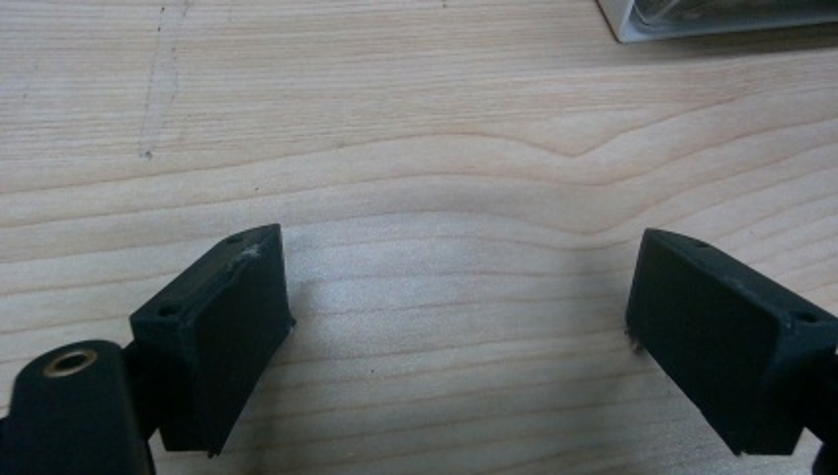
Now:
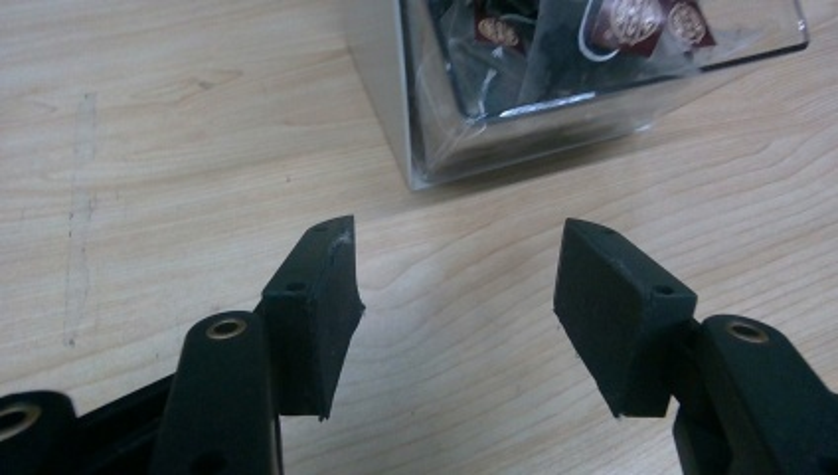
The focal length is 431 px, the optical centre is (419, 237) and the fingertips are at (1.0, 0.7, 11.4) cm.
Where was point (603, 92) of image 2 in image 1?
out of view
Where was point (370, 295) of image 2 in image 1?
[555, 163]
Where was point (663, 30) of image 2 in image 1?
out of view
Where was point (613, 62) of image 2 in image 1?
out of view
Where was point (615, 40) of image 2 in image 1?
out of view
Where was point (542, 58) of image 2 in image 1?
out of view
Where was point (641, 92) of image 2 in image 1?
out of view
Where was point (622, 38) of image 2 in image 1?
out of view
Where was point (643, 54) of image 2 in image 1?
out of view
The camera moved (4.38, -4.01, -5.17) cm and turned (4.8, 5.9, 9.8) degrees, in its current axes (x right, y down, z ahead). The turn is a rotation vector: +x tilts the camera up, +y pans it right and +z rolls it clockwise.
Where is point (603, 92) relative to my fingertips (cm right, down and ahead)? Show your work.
Same point in image 1: out of view, so can't triangulate
Estimated depth: about 13.3 cm
Right of the camera = (x - centre x) * depth / focal length = (603 - 419) * 13.3 / 431 = 5.7 cm
Down from the camera = (y - centre y) * depth / focal length = (92 - 237) * 13.3 / 431 = -4.5 cm
Offset = (right, down, depth) - fingertips = (5.7, -4.5, 13.3) - (1.0, 0.7, 11.4) = (4.7, -5.2, 1.9) cm
Would closing now pinch that exact spot? no
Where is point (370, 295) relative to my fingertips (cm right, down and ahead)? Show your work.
Same point in image 1: (555, 163)
Lens distortion: small
With the camera's turn undone = (555, 163) rotated by (-4.8, -5.9, -9.8) degrees = (496, 184)
Parallax in x = 496 - 370 = 126 px
Pixels from centre = 496 - 419 = 77 px
Depth = (focal length * move right - pixels from centre * move ahead) / parallax = (431 * 4.38 - 77 * (-5.17)) / 126 = (1887.78 - (-398.09)) / 126 = 2285.87 / 126 = 18.1 cm
Right of the camera = (x - centre x) * depth / focal length = (370 - 419) * 18.1 / 431 = -2.1 cm
Down from the camera = (y - centre y) * depth / focal length = (295 - 237) * 18.1 / 431 = 2.4 cm
Offset = (right, down, depth) - fingertips = (-2.1, 2.4, 18.1) - (1.0, 0.7, 11.4) = (-3.1, 1.7, 6.7) cm
Would closing now pinch that exact spot? no
